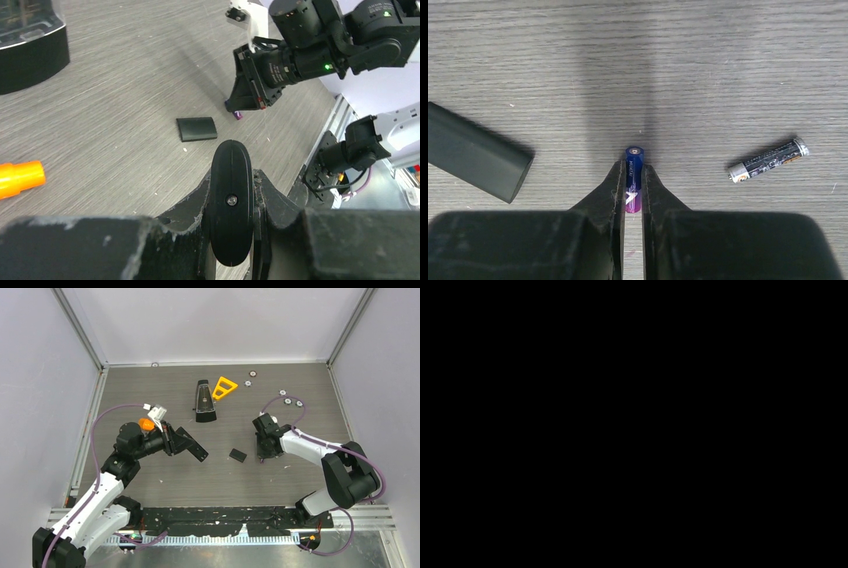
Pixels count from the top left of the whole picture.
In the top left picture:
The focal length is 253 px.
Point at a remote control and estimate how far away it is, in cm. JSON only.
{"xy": [231, 204], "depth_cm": 7.9}
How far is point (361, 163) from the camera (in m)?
0.493
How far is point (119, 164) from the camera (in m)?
0.314
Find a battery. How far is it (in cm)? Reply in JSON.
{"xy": [237, 115], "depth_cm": 47.0}
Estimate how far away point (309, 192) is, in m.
0.518
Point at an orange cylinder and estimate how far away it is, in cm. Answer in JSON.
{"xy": [16, 177], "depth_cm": 22.9}
